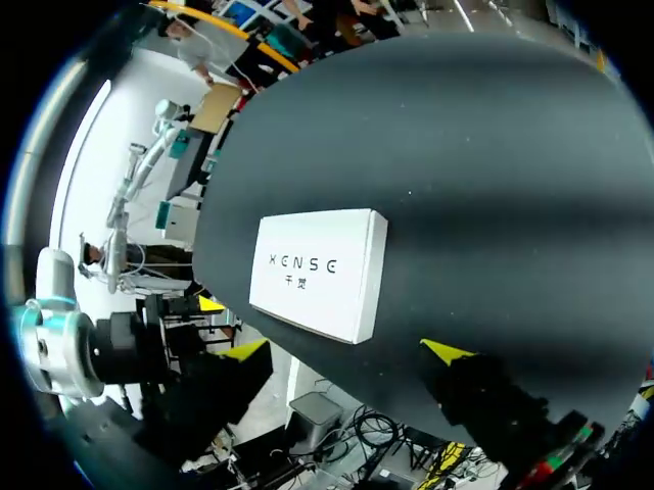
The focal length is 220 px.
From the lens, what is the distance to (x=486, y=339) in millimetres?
173

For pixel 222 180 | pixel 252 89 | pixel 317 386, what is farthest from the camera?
pixel 252 89

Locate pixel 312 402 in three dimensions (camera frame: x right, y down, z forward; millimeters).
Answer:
(-158, 752, 959)

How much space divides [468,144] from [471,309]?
0.635 ft

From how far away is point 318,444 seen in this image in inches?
31.90

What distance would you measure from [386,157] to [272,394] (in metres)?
1.834

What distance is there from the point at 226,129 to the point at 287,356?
3.333m

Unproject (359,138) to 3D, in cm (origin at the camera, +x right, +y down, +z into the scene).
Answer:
(2.7, -19.0, 28.9)

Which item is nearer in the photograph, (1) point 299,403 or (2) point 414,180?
(2) point 414,180

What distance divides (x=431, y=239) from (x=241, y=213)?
0.419 meters

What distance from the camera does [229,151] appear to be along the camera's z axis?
1.942ft

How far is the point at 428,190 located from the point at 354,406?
1094 mm

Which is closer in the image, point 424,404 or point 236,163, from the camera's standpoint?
point 424,404

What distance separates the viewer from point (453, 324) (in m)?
0.196

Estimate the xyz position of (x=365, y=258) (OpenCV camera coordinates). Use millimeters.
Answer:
(24, -3, 220)

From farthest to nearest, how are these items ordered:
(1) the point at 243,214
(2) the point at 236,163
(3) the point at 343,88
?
(2) the point at 236,163
(1) the point at 243,214
(3) the point at 343,88

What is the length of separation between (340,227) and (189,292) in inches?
70.90

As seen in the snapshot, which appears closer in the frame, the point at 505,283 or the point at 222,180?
the point at 505,283

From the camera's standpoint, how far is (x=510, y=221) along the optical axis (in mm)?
170

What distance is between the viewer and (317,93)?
36.9 centimetres

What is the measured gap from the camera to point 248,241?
42.0 centimetres

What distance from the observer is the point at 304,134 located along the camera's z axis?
0.366 meters

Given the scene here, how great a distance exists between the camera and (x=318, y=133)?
1.123 ft
